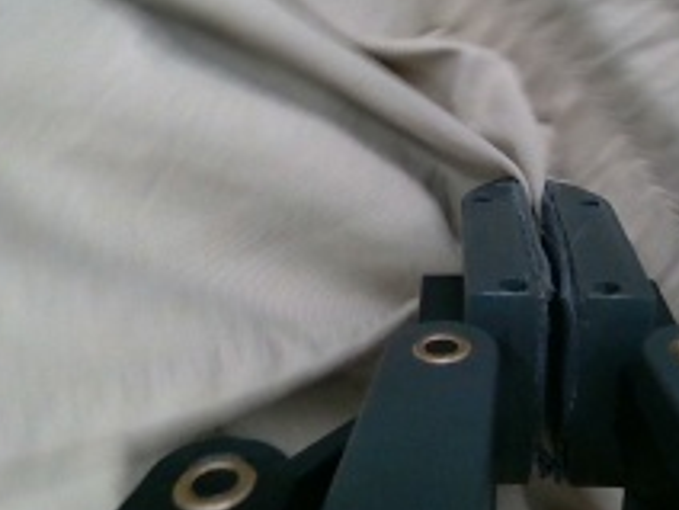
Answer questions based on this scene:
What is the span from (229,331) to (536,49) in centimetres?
8.5

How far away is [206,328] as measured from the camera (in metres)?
0.110

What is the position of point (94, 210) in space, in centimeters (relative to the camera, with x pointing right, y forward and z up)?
(-3.7, 11.6, 0.7)

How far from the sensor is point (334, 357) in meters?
0.109

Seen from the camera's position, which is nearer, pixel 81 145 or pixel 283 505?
pixel 283 505

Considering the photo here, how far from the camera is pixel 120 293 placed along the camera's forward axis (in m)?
0.112

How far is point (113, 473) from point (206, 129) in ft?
0.177

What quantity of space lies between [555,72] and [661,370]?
0.091 metres

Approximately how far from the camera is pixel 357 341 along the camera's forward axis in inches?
4.39

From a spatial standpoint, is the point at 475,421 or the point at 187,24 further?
the point at 187,24

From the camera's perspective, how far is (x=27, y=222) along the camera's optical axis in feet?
0.375

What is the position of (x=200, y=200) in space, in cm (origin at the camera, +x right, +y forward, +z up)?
(-2.2, 11.9, 0.9)

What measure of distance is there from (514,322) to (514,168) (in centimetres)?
5.1

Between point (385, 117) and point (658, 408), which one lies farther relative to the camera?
point (385, 117)

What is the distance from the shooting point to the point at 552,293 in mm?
82

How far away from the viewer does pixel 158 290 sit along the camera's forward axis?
0.113 meters

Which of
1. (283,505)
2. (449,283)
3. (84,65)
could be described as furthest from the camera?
(84,65)

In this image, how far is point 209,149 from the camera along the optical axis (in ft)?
0.394

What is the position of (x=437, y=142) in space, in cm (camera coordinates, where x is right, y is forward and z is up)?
(1.8, 12.5, 2.0)

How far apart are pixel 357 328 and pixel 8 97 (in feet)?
0.218

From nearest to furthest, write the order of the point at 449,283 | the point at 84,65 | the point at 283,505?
the point at 283,505, the point at 449,283, the point at 84,65

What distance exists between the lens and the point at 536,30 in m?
0.141

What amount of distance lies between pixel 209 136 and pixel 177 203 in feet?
0.041
